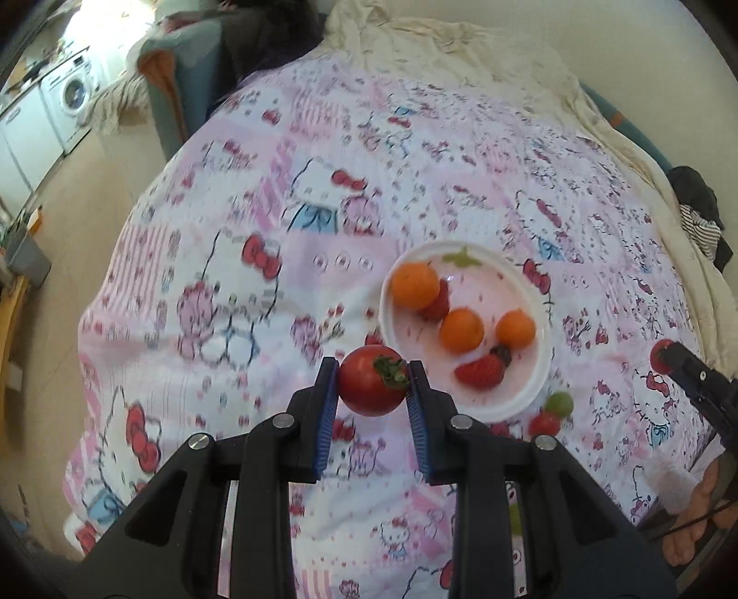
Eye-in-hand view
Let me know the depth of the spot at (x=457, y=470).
0.064 m

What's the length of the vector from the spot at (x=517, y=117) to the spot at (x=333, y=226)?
0.715 m

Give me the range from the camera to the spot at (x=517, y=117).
0.616 m

